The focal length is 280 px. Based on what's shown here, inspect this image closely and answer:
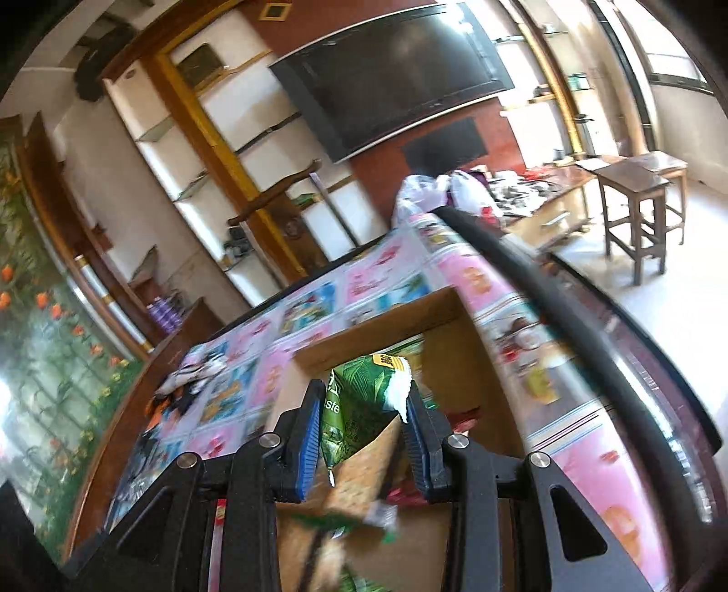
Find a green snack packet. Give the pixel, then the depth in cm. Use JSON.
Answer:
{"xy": [359, 410], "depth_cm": 10.1}

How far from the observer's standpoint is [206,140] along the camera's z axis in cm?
114.0

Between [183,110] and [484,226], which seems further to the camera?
[183,110]

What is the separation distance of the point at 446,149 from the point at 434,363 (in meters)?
1.563

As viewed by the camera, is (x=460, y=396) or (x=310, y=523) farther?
(x=460, y=396)

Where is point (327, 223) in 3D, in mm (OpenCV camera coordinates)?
(-182, -522, 1550)

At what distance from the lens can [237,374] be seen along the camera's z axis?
0.459 metres

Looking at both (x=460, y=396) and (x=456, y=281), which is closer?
(x=460, y=396)

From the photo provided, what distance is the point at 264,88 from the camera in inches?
42.96

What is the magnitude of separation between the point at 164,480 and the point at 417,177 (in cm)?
159.2

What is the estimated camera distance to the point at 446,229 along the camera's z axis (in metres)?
0.430

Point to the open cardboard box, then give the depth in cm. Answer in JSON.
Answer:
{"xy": [387, 318], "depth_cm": 28.1}

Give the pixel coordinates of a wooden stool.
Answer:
(634, 177)

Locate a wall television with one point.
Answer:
[401,68]

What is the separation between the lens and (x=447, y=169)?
142.4 centimetres

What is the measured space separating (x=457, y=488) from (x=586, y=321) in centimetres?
20.6

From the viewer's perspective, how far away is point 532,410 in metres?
0.161

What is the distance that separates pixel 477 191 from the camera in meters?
1.132

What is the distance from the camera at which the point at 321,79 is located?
3.348ft

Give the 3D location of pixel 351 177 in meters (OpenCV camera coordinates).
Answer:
(-0.042, -0.774, 1.450)

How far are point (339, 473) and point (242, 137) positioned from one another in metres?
1.643
